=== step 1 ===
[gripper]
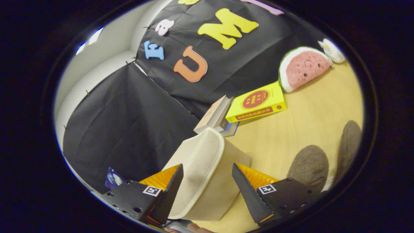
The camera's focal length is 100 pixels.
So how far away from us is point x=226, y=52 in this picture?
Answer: I'd estimate 58.0 centimeters.
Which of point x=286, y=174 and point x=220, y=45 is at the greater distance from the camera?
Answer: That's point x=220, y=45.
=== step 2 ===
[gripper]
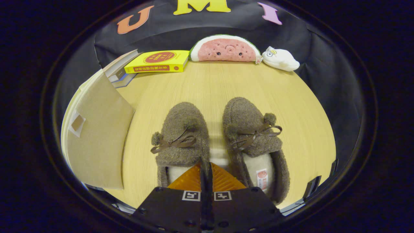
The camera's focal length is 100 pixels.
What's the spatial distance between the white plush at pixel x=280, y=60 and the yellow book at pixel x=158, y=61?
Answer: Somewhere around 53.8 centimeters.
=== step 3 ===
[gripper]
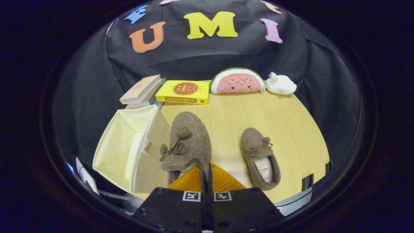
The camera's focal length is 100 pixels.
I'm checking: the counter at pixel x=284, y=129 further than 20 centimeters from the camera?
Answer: yes
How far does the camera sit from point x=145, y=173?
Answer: Roughly 16.4 centimeters from the viewpoint.
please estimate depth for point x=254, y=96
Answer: 54.1 centimeters, roughly.
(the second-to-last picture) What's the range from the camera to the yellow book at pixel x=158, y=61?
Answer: It's about 31.4 centimeters away.
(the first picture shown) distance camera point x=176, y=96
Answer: Estimated at 104.4 centimeters.
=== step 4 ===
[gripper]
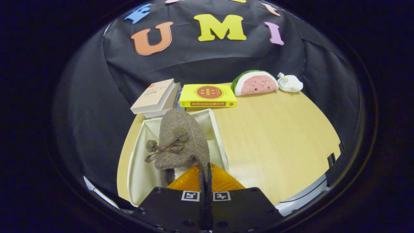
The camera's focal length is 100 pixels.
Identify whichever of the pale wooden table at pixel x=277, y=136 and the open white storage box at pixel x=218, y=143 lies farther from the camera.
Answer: The pale wooden table.
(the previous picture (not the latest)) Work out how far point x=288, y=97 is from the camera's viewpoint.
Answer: I'd say 52.9 centimeters.
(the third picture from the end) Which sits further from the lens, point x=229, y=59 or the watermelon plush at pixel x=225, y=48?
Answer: Point x=229, y=59 is the more distant one.
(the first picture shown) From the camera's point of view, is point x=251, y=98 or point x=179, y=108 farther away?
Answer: The farther one is point x=179, y=108.
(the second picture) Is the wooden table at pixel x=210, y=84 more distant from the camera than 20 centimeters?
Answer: yes
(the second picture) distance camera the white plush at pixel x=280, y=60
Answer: About 32.5 centimeters from the camera.
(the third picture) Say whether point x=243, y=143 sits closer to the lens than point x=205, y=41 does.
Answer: yes
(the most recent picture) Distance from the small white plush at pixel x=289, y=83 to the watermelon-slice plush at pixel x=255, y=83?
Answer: About 29.2 centimeters apart.
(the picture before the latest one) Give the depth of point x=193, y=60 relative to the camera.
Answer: It's roughly 66.4 centimeters from the lens.
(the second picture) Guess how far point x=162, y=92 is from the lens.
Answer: Point x=162, y=92 sits about 29.1 centimeters away.
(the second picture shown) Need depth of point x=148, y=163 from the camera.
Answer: That's 17.0 centimeters.
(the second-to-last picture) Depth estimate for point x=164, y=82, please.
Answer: 59.9 centimeters or so.
